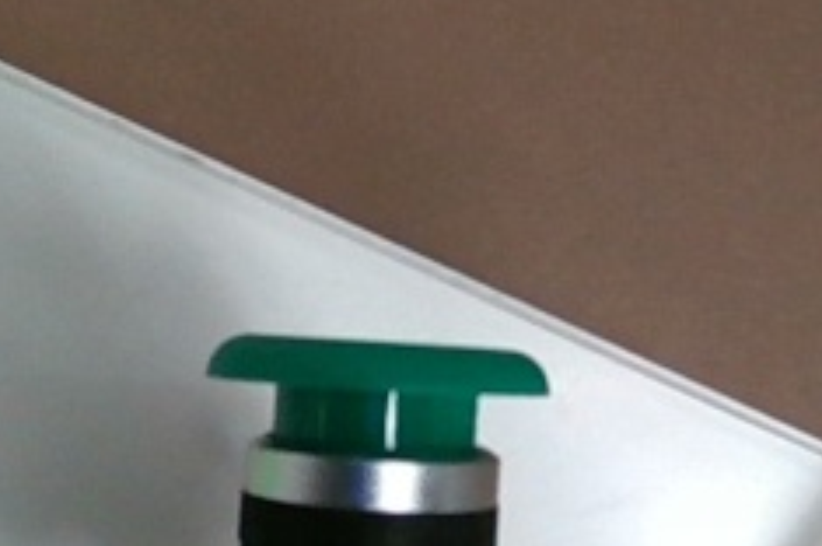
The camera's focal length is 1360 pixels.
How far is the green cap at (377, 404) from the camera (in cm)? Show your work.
Physical size ≈ 1.2 cm
Edges: (375, 457), (381, 345)
Size in pixels = √((381 - 375)² + (457 - 345)²) = 112 px
Distance = focal length · physical size / size in pixels = 1360 · 1.2 / 112 = 14.6 cm
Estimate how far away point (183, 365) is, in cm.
29.3
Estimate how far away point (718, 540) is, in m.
0.291
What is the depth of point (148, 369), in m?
0.293
